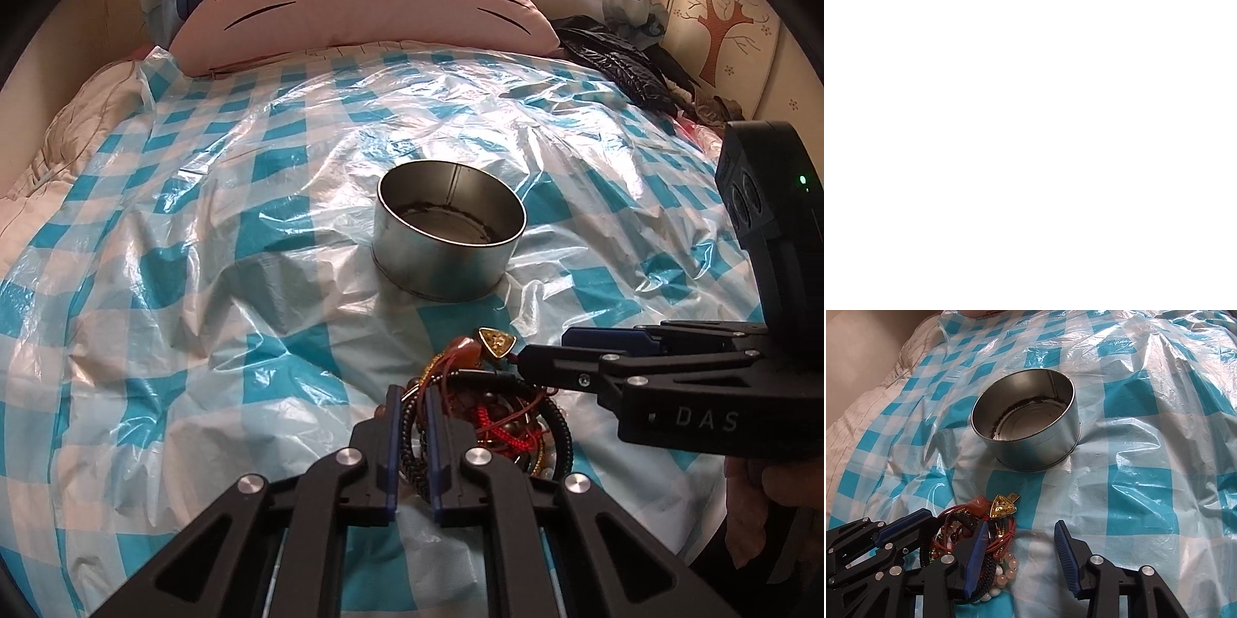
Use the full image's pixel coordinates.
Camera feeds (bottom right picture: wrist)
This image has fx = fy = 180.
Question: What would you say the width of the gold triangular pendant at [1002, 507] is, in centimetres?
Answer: 1.9 centimetres.

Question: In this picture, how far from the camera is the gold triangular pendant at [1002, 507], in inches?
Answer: 5.5 inches.

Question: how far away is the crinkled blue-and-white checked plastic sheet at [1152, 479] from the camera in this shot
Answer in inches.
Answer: 4.4 inches.

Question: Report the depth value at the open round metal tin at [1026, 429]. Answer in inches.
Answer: 7.6 inches.

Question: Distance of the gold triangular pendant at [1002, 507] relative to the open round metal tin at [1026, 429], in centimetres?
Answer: 9.5 centimetres.

